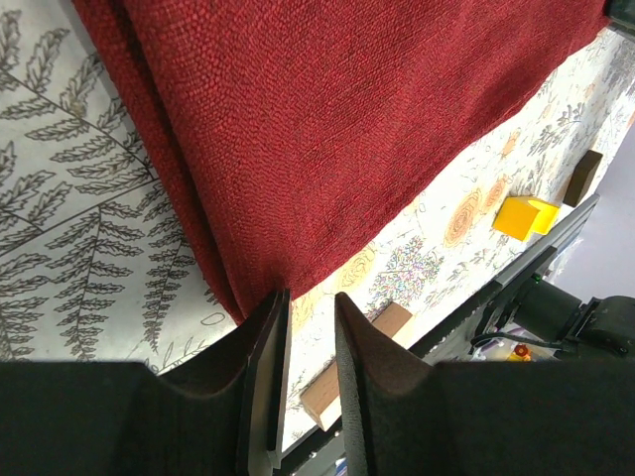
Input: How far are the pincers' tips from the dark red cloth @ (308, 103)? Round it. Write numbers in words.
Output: Three inches
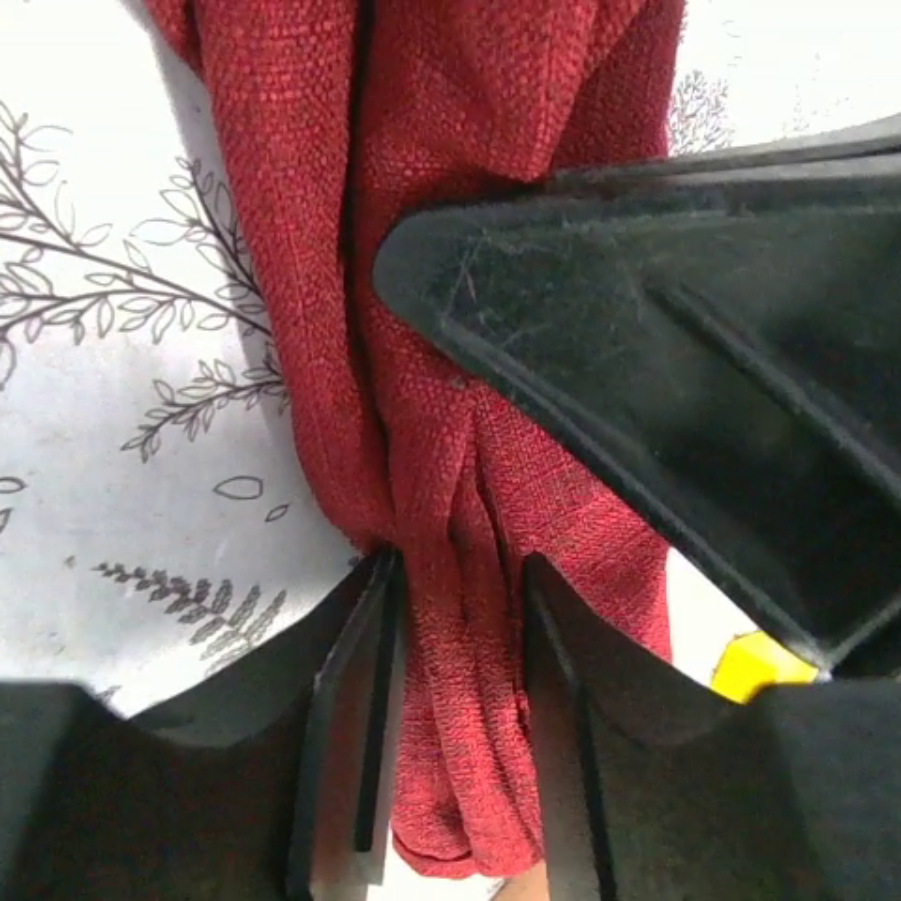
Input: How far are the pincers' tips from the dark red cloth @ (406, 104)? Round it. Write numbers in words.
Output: Three inches
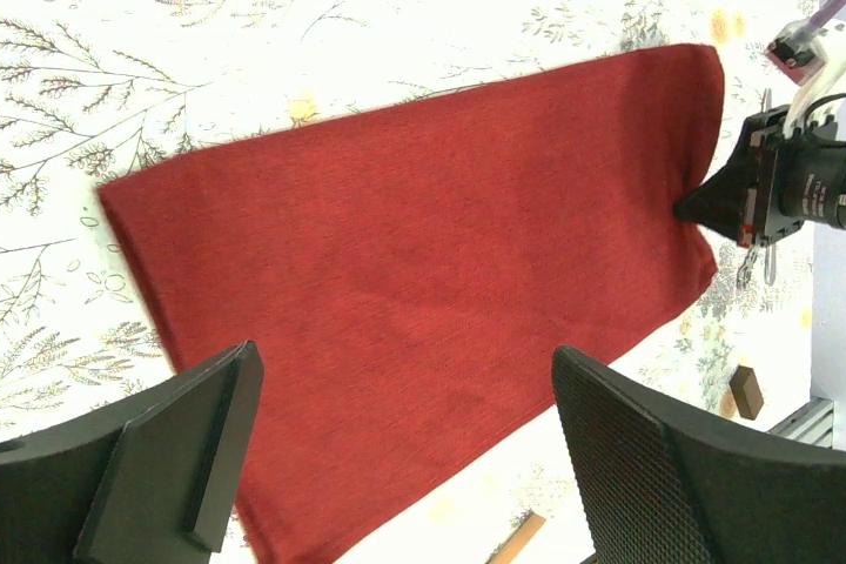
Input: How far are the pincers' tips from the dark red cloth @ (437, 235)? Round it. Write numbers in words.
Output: Seven inches
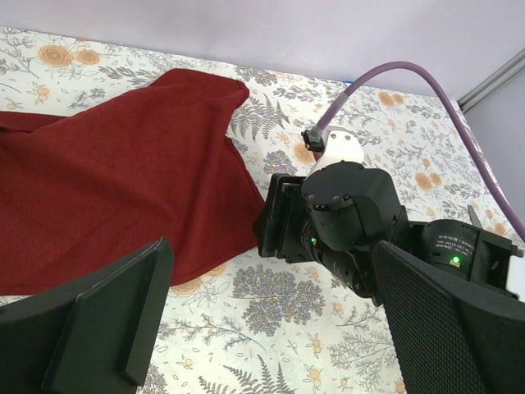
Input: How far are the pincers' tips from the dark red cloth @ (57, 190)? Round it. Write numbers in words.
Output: Thirteen inches
